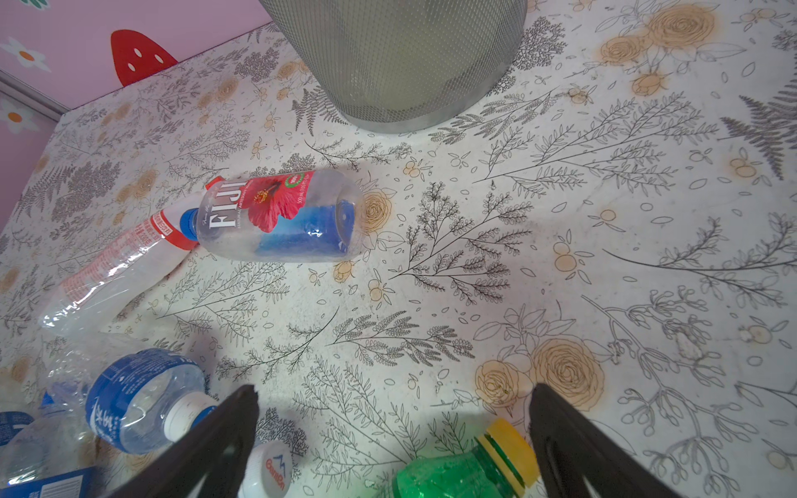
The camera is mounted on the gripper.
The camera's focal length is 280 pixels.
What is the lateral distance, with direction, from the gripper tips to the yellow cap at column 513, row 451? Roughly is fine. 6cm to the right
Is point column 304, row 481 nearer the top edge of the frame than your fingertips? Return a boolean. False
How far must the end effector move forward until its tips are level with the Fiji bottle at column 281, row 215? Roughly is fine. About 13cm
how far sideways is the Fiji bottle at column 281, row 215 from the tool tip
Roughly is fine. 8cm to the left
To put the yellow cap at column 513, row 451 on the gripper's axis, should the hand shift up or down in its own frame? Down
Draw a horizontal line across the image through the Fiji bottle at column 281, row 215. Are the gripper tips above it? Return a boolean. False
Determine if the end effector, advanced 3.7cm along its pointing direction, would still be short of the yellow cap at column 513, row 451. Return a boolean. False
